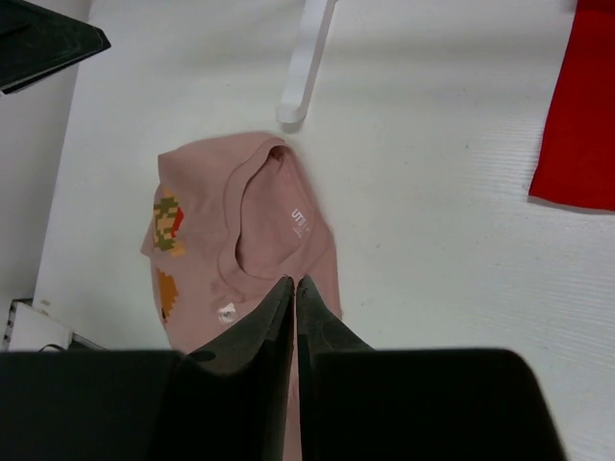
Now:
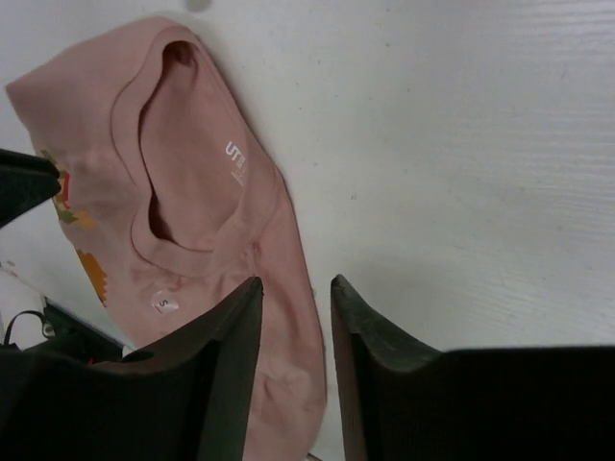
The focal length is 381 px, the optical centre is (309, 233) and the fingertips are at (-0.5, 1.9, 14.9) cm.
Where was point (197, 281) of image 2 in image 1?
[256, 299]
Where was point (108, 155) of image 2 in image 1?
[217, 205]
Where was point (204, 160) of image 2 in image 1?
[277, 219]
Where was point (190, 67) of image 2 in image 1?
[279, 162]
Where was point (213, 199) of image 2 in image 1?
[279, 244]
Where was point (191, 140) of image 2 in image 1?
[271, 205]
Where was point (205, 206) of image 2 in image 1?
[272, 248]
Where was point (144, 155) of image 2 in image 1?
[242, 208]
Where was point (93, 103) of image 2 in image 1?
[216, 173]
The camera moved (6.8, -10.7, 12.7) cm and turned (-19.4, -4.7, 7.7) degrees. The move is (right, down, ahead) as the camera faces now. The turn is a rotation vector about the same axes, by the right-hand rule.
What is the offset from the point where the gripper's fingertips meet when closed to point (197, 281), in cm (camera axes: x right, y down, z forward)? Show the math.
Match in image 1: (256, 299)
Lens distortion: small
With the camera's turn undone = (256, 299) rotated by (19.4, 4.7, -7.7) degrees = (288, 173)
Disparity in y = 173 − 281 = -108 px
Pixels from centre = 173 − 233 = -60 px
Depth = (focal length × move down − pixels from centre × move ahead) / disparity = (381 × (-10.7) − (-60) × 12.7) / (-108) = (-4076.7 − (-762)) / (-108) = -3314.7 / (-108) = 30.7 cm
Right of the camera = (x − centre x) × depth / focal length = (197 − 309) × 30.7 / 381 = -9.0 cm
Down from the camera = (y − centre y) × depth / focal length = (281 − 233) × 30.7 / 381 = 3.9 cm
Offset = (right, down, depth) − fingertips = (-9.0, 3.9, 30.7) − (-0.5, 1.9, 14.9) = (-8.5, 2.0, 15.8) cm
Between the fingers? no
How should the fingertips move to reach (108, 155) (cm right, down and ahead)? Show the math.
Match in image 1: (217, 205)
Lens distortion: small
With the camera's turn undone = (217, 205) rotated by (19.4, 4.7, -7.7) degrees = (231, 81)
Disparity in x = 231 − 108 = 123 px
Pixels from centre = 231 − 309 = -78 px
Depth = (focal length × move right − pixels from centre × move ahead) / disparity = (381 × 6.8 − (-78) × 12.7) / 123 = (2590.8 − (-990.6)) / 123 = 3581.4 / 123 = 29.1 cm
Right of the camera ≈ -15.5 cm
Down from the camera ≈ -6.0 cm
Offset = (right, down, depth) − fingertips = (-15.5, -6.0, 29.1) − (-0.5, 1.9, 14.9) = (-15.0, -7.9, 14.2) cm
Between the fingers? no
